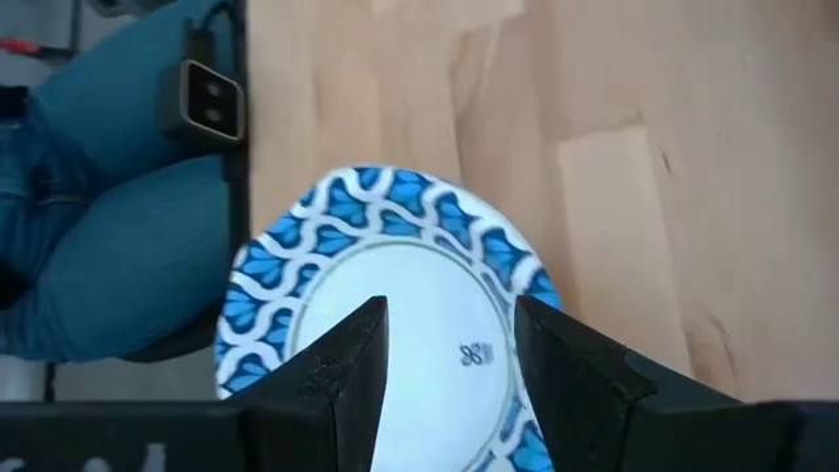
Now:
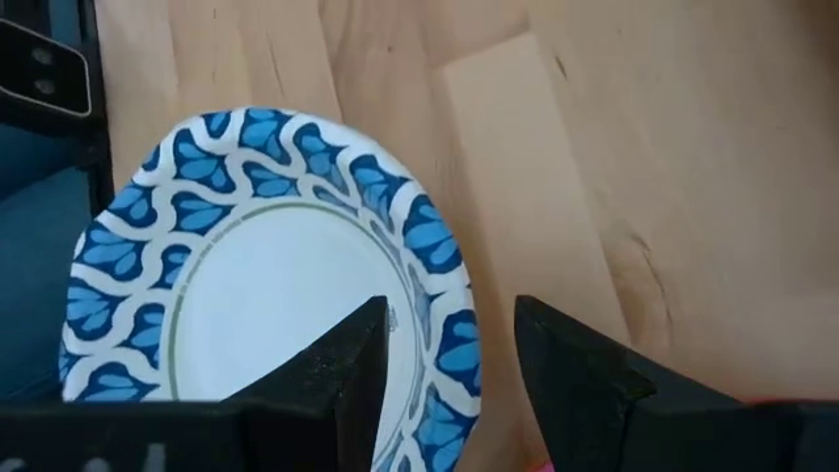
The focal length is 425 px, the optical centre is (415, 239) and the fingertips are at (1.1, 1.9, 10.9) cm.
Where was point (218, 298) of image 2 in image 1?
[336, 310]
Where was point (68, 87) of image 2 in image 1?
[228, 115]
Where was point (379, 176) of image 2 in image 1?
[506, 247]
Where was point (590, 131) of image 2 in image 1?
[686, 224]
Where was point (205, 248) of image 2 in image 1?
[330, 267]
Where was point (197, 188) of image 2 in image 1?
[338, 222]
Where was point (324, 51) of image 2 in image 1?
[451, 113]
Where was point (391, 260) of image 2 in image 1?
[495, 307]
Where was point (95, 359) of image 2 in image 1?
[241, 350]
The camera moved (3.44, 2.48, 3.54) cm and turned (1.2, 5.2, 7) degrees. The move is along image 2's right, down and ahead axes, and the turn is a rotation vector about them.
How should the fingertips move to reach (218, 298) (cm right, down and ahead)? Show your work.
In image 1: (336, 310)
Lens distortion: small
Without the rotation = (336, 310) rotated by (-1.2, -5.2, -7) degrees = (305, 332)
Parallax in x = 305 - 218 = 87 px
Pixels from centre = 305 - 415 = -110 px
Depth = (focal length * move right - pixels from centre * move ahead) / parallax = (425 * 3.44 - (-110) * 3.54) / 87 = (1462 - (-389.4)) / 87 = 1851.4 / 87 = 21.3 cm
Right of the camera = (x - centre x) * depth / focal length = (218 - 415) * 21.3 / 425 = -9.9 cm
Down from the camera = (y - centre y) * depth / focal length = (298 - 239) * 21.3 / 425 = 3.0 cm
Offset = (right, down, depth) - fingertips = (-9.9, 3.0, 21.3) - (1.1, 1.9, 10.9) = (-11.0, 1.1, 10.4) cm
Between the fingers? no
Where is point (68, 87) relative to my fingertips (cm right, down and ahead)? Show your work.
In image 1: (228, 115)
Lens distortion: small
Without the rotation = (228, 115) rotated by (-1.2, -5.2, -7) degrees = (167, 146)
Parallax in x = 167 - 68 = 99 px
Pixels from centre = 167 - 415 = -248 px
Depth = (focal length * move right - pixels from centre * move ahead) / parallax = (425 * 3.44 - (-248) * 3.54) / 99 = (1462 - (-877.92)) / 99 = 2339.92 / 99 = 23.6 cm
Right of the camera ≈ -19.5 cm
Down from the camera ≈ -8.6 cm
Offset = (right, down, depth) - fingertips = (-19.5, -8.6, 23.6) - (1.1, 1.9, 10.9) = (-20.6, -10.5, 12.7) cm
Between the fingers? no
